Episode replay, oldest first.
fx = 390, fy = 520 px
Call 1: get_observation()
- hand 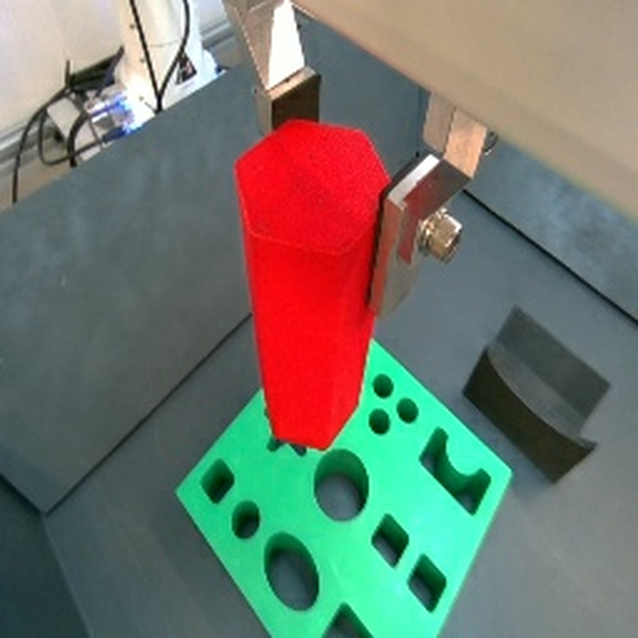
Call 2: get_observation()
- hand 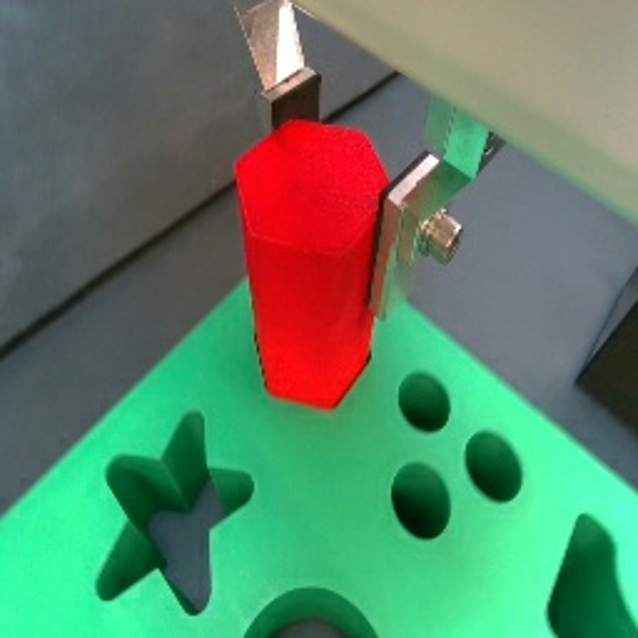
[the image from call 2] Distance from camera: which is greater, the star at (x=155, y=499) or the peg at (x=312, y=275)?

The star is the more distant one.

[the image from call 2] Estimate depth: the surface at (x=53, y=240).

I'd say 238 mm.

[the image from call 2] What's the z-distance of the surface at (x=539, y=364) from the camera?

232 mm, roughly.

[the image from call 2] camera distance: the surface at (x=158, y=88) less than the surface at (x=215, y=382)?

no

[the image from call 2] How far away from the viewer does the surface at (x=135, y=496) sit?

Close to 169 mm.

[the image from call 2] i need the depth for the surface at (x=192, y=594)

Somewhere near 172 mm.

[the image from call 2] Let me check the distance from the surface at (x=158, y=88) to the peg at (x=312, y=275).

220 mm

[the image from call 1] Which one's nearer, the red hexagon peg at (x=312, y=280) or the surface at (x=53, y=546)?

the red hexagon peg at (x=312, y=280)

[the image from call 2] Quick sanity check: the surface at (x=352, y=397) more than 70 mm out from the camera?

yes

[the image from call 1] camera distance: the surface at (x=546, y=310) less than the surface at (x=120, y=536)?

no

